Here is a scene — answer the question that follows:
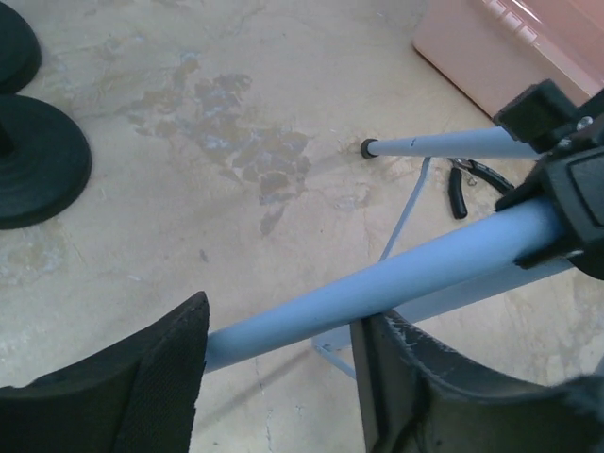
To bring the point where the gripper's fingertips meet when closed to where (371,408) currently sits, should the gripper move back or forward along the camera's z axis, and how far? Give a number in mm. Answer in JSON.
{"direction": "back", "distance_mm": 28}

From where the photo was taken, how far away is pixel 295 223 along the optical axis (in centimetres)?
35.7

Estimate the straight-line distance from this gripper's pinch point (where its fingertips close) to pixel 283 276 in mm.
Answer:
188

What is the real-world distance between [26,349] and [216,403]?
5.07 inches

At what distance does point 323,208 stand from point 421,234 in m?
0.102

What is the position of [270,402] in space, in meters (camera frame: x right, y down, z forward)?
(-0.023, 0.128, 0.294)

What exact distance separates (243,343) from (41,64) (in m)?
0.345

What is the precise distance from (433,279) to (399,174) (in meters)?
0.313

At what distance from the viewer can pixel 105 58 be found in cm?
36.9

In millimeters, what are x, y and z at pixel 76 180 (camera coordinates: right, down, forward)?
(-169, -34, 305)

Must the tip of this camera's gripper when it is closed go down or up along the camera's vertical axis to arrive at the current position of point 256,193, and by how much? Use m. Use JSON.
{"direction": "up", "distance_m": 0.055}

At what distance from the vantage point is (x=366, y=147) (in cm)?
39.7

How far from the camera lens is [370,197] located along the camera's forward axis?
1.287 ft

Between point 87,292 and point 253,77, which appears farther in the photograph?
point 253,77

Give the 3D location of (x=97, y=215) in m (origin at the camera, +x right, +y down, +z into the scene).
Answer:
(-0.156, -0.008, 0.311)

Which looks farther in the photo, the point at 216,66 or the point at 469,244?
the point at 216,66

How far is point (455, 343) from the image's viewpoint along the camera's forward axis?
357 millimetres

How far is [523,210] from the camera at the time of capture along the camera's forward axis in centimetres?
11.2

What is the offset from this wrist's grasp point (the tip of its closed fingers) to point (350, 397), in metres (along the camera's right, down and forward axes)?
(0.043, 0.106, 0.163)

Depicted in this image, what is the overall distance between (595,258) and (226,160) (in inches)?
11.87

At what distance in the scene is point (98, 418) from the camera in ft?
0.212

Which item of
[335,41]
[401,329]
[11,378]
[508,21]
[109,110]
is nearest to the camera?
[401,329]

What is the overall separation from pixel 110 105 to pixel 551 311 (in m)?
0.461

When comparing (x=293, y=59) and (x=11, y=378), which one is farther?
(x=293, y=59)

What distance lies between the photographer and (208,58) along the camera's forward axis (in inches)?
15.87

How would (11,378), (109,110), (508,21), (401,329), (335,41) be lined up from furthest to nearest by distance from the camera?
1. (335,41)
2. (508,21)
3. (109,110)
4. (11,378)
5. (401,329)

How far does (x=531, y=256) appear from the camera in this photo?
11.2cm
